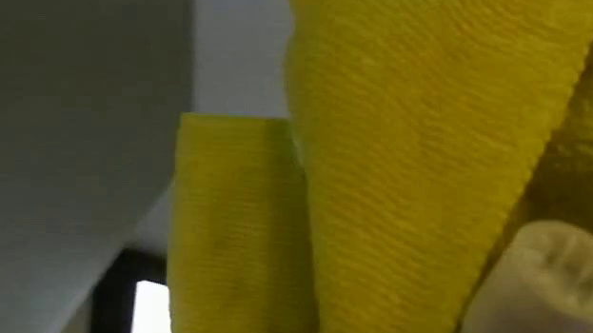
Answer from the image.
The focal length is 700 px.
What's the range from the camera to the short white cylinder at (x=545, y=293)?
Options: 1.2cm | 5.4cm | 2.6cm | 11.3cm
11.3cm
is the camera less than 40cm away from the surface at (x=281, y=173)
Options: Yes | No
Yes
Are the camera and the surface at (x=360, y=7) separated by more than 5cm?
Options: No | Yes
Yes
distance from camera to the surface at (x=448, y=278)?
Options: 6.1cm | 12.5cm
12.5cm
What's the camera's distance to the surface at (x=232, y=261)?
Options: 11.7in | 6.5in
6.5in
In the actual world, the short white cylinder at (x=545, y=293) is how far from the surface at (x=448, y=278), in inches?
0.7in
